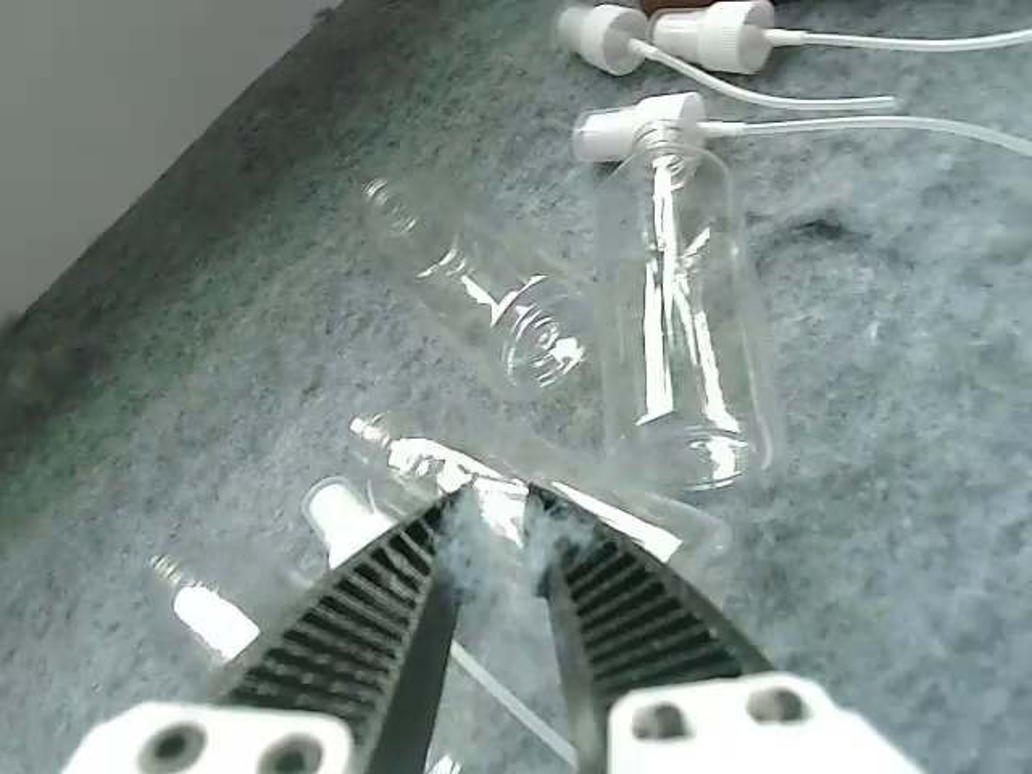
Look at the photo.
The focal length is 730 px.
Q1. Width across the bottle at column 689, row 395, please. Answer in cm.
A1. approximately 4.9 centimetres

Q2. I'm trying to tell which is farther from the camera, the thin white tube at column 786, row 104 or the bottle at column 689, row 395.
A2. the thin white tube

